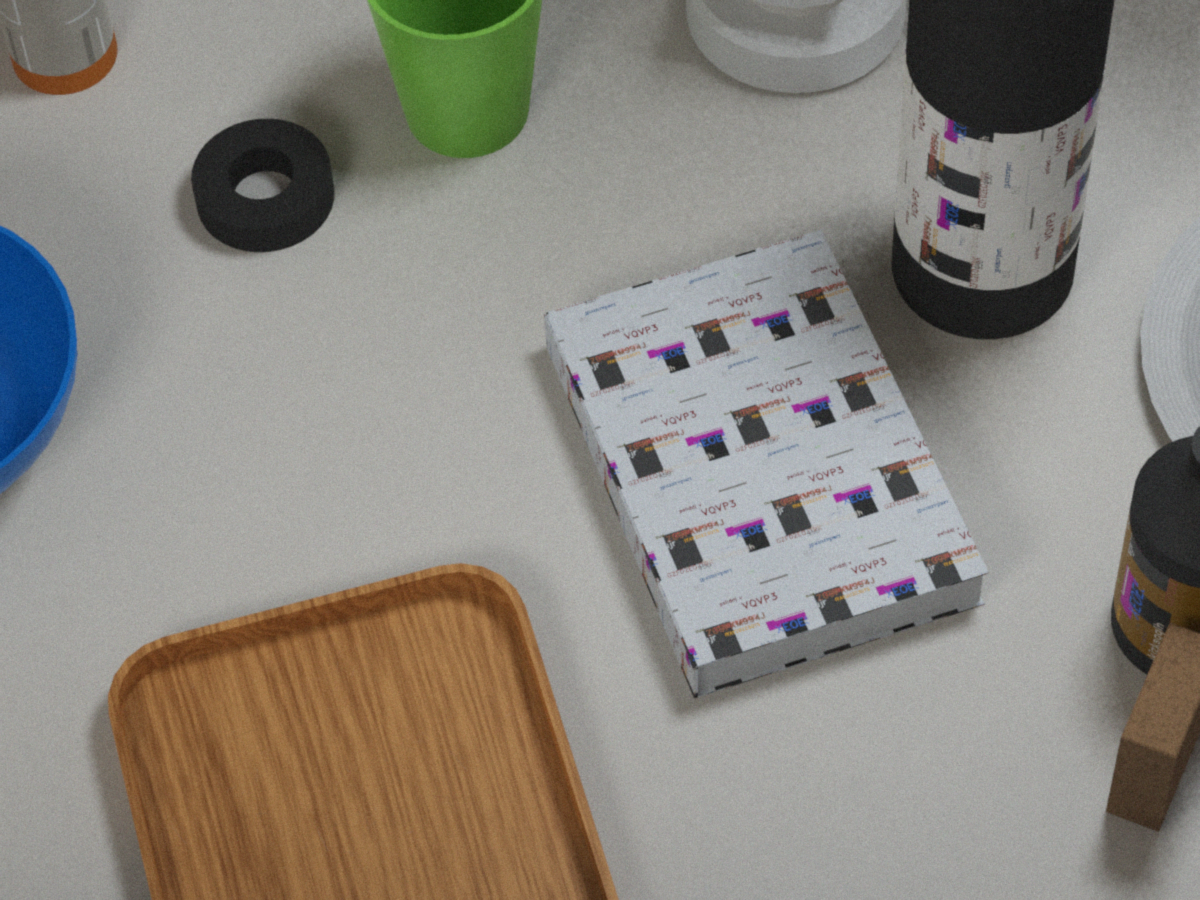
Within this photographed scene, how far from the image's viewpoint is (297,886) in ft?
4.733

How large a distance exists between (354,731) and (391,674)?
3.2 cm

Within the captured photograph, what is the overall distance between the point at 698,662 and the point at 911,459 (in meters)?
0.143

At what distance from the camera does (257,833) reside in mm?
1457

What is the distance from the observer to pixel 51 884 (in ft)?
4.758

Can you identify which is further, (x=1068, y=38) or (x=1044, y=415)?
(x=1044, y=415)

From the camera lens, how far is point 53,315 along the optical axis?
156.5 cm

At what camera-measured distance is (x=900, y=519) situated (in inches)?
59.28

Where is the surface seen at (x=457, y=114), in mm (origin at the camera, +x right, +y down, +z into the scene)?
(-69, -162, 1626)

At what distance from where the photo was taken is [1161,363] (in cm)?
156.6

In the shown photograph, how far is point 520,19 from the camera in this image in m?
1.578

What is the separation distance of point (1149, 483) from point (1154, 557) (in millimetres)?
31

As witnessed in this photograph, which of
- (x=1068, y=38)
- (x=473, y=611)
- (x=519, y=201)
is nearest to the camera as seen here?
(x=1068, y=38)

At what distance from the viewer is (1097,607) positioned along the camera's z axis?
1510 mm

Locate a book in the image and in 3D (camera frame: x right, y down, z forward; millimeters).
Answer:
(762,463), at (74, 6, 1525)

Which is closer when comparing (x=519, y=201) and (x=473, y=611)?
(x=473, y=611)

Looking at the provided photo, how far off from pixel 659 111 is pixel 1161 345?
0.924ft

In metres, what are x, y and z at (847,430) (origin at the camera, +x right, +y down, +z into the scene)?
(0.113, -0.009, 1.533)
